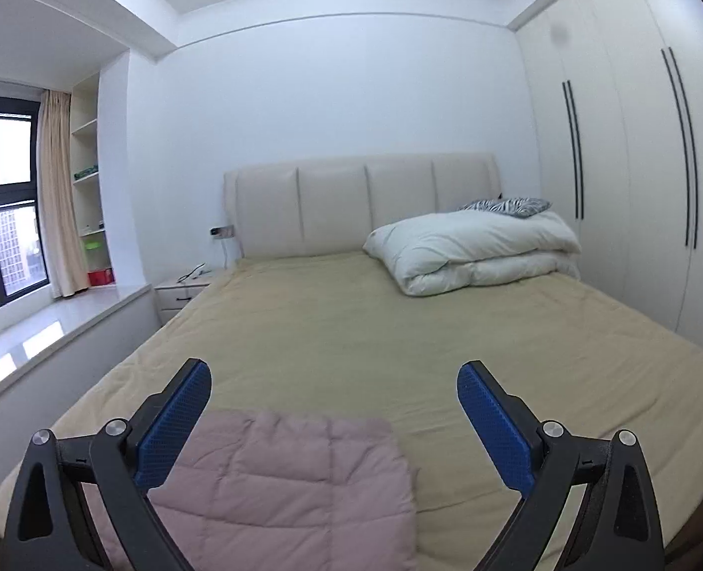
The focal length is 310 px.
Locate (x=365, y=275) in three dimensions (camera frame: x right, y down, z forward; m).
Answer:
(0.069, -0.052, 1.535)

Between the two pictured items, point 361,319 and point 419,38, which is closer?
point 361,319

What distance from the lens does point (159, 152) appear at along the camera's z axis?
196.4cm

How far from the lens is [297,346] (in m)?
0.855

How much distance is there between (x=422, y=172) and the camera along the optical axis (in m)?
1.897

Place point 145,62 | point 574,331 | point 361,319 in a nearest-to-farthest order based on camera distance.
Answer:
point 574,331
point 361,319
point 145,62

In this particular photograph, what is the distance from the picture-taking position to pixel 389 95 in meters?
1.894

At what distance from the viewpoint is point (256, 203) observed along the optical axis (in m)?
1.963

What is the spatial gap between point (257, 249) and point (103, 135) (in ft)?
5.160

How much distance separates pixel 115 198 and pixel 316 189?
151.4cm

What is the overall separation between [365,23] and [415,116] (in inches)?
34.66

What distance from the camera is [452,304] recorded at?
1.045 m

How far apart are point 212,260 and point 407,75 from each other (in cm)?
205.2

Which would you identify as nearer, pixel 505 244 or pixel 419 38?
pixel 505 244

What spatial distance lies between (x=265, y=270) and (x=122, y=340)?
1.060 metres

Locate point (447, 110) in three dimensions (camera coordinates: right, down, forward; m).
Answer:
(0.720, -1.265, 1.920)

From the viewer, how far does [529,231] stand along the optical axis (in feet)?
3.758

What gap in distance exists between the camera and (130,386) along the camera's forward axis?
632 mm

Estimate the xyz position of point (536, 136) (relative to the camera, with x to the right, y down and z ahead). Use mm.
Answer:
(1530, -1185, 1967)

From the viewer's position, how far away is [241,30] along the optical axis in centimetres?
169.8

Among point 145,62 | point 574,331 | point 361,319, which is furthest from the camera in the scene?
point 145,62

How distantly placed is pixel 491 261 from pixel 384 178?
101.7cm

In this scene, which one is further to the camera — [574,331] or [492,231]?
[492,231]
